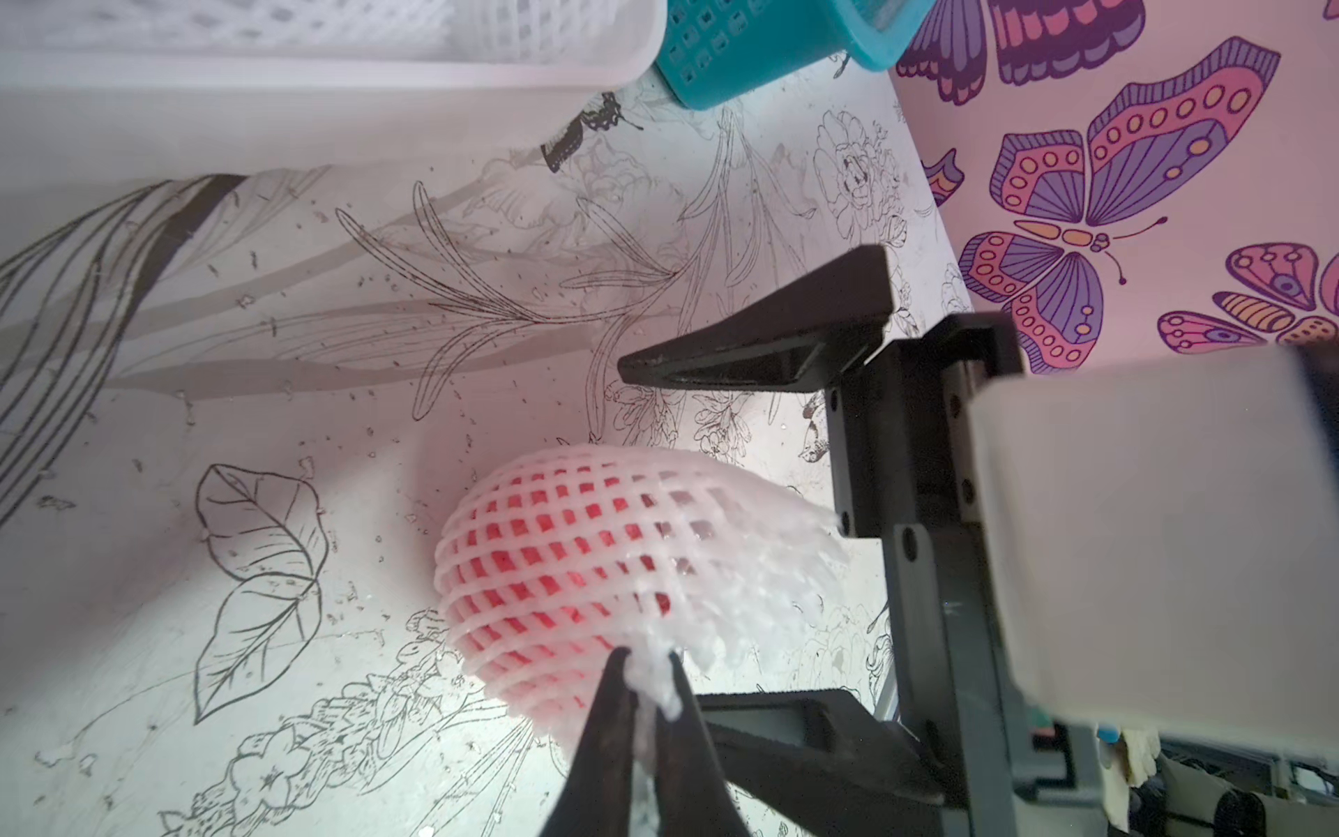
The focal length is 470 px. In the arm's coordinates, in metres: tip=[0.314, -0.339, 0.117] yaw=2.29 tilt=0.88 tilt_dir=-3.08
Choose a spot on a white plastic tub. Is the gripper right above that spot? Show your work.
White plastic tub: pixel (104, 117)
Going straight down, the gripper lands at: (601, 653)
Error right in the image ≈ -0.104 m
Error up in the image ≈ 0.108 m
Image right, in the arm's axes = (cos(yaw), sin(yaw)) = (cos(2.29), sin(2.29)) = (-0.659, 0.752)
Image up, in the arm's axes = (-sin(yaw), cos(yaw)) = (-0.752, -0.659)
Move = error right · image right + error up · image up = -0.104 · (-0.659, 0.752) + 0.108 · (-0.752, -0.659) = (-0.013, -0.149) m
New position = tip + move = (0.314, -0.339) + (-0.013, -0.149) = (0.301, -0.488) m
Length of the move = √((-0.013)² + (-0.149)²) = 0.150 m
Lined up (within 0.02 m)? 0.150 ≥ 0.02, so no
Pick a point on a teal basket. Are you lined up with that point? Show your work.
Teal basket: pixel (732, 44)
Going straight down, the gripper lands at: (601, 653)
Error right in the image ≈ 0.079 m
Error up in the image ≈ 0.227 m
Image right, in the arm's axes = (cos(yaw), sin(yaw)) = (cos(2.29), sin(2.29)) = (-0.659, 0.752)
Image up, in the arm's axes = (-sin(yaw), cos(yaw)) = (-0.752, -0.659)
Move = error right · image right + error up · image up = 0.079 · (-0.659, 0.752) + 0.227 · (-0.752, -0.659) = (-0.223, -0.090) m
New position = tip + move = (0.314, -0.339) + (-0.223, -0.090) = (0.091, -0.429) m
Length of the move = √((-0.223)² + (-0.090)²) = 0.240 m
Lined up (within 0.02 m)? 0.240 ≥ 0.02, so no
